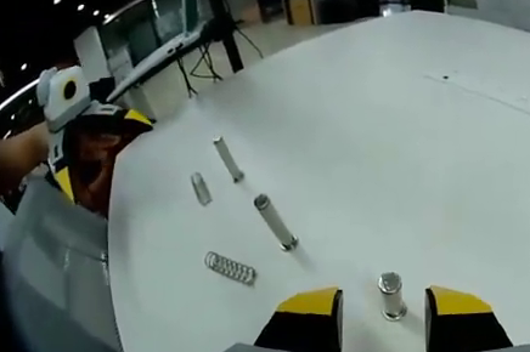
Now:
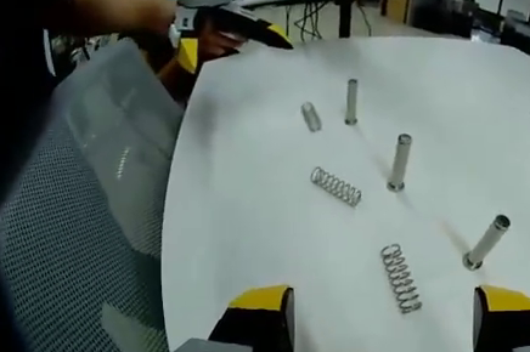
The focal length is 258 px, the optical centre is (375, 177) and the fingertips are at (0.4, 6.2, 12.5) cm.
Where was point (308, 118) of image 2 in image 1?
[198, 191]
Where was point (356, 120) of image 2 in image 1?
[243, 175]
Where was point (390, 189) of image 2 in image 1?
[286, 250]
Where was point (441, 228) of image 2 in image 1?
[350, 277]
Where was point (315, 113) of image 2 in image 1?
[204, 183]
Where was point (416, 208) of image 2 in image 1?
[315, 262]
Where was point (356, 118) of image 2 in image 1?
[242, 172]
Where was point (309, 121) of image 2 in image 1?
[199, 195]
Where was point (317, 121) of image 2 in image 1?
[207, 193]
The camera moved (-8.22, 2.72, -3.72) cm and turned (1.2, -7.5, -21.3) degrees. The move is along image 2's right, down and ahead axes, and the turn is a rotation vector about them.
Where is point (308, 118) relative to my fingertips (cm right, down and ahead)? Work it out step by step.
In image 1: (198, 191)
Lens distortion: too large to triangulate
Estimated depth ≈ 31.4 cm
Right of the camera ≈ -8.5 cm
Down from the camera ≈ -7.6 cm
From the fingertips = (right, down, depth) - fingertips = (-8.5, -7.6, 31.4) - (0.4, 6.2, 12.5) = (-8.9, -13.8, 18.9) cm
Between the fingers? no
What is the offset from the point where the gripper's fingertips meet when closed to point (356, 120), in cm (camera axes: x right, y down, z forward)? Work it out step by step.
In image 1: (243, 175)
Lens distortion: too large to triangulate
Estimated depth ≈ 32.5 cm
Right of the camera = (x - centre x) · depth / focal length = (356 - 375) · 32.5 / 258 = -2.4 cm
Down from the camera = (y - centre y) · depth / focal length = (120 - 177) · 32.5 / 258 = -7.2 cm
From the fingertips = (right, down, depth) - fingertips = (-2.4, -7.2, 32.5) - (0.4, 6.2, 12.5) = (-2.8, -13.4, 20.0) cm
Between the fingers? no
